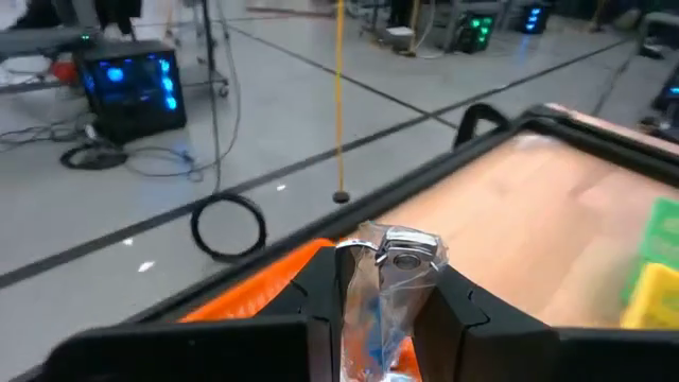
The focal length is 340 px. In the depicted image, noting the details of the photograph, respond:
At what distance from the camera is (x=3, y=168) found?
5.632ft

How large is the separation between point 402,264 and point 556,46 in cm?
618.3

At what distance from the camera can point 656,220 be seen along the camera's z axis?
29.6cm

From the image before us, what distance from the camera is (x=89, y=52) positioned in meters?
1.788

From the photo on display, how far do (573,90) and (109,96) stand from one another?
3979mm

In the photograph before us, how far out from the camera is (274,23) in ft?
15.287

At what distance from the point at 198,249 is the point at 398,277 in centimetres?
146.6

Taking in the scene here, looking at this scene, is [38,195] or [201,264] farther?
[38,195]

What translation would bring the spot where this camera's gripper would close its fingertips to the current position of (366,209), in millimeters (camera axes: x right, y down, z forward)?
(13, -4, 225)

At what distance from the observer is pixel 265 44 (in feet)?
12.748

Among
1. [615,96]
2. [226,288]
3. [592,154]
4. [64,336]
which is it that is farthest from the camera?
[615,96]

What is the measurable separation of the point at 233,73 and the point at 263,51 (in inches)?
30.10

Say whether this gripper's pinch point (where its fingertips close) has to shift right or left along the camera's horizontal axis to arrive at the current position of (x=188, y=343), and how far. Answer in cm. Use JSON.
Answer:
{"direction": "left", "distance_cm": 2.6}

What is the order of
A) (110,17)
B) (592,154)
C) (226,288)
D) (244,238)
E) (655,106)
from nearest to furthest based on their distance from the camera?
1. (226,288)
2. (592,154)
3. (244,238)
4. (110,17)
5. (655,106)

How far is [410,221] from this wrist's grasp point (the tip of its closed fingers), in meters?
0.245

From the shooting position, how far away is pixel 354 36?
177.11 inches

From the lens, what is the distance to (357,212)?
1.083 ft

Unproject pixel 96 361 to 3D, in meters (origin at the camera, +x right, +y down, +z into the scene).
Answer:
(-0.027, 0.018, 0.037)

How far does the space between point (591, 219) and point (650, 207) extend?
3.94 inches

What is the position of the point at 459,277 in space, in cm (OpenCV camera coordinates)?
(2.7, 1.9, 8.0)

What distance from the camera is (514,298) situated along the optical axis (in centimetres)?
28.1

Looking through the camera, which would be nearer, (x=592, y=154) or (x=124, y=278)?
(x=592, y=154)

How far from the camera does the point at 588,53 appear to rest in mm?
4719

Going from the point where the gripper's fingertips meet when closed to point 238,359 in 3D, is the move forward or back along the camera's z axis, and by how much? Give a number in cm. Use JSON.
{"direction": "back", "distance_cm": 7.3}

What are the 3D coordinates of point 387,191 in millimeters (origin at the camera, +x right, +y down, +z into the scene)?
(47, -3, 361)

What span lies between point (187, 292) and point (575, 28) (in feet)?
21.939

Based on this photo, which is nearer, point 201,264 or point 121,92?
point 201,264
